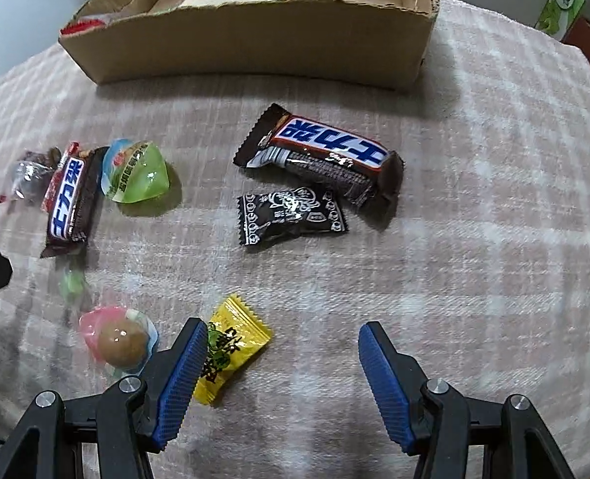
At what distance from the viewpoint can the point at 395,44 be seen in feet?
0.421

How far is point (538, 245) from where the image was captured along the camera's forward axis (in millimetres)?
133

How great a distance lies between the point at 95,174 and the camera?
15.4 cm

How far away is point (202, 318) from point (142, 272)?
1.67 inches

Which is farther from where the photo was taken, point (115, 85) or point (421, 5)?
point (115, 85)

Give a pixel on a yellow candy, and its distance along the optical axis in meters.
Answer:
[229, 348], 0.126 meters

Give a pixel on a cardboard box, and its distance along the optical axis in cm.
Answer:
[258,35], 13.9 cm

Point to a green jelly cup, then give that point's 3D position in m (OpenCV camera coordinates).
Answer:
[135,173], at (-0.085, -0.036, 0.145)

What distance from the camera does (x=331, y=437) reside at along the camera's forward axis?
0.388 feet

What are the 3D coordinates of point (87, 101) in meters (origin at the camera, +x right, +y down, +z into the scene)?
(-0.172, -0.118, 0.191)

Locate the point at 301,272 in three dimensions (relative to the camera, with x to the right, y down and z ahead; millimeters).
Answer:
(3, 15, 140)

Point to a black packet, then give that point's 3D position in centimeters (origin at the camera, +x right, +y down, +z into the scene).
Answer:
[290, 217], at (-0.2, -1.0, 13.9)

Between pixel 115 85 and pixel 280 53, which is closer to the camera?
pixel 280 53

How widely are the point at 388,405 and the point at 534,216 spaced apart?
143 millimetres

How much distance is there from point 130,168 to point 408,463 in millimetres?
210

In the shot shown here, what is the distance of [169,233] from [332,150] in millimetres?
93

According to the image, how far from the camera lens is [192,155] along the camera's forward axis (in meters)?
0.165

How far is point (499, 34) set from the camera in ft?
0.597

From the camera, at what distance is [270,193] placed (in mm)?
147

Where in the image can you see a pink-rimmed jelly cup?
(118, 340)

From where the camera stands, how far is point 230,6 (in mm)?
116

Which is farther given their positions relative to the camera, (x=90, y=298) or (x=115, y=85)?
(x=115, y=85)
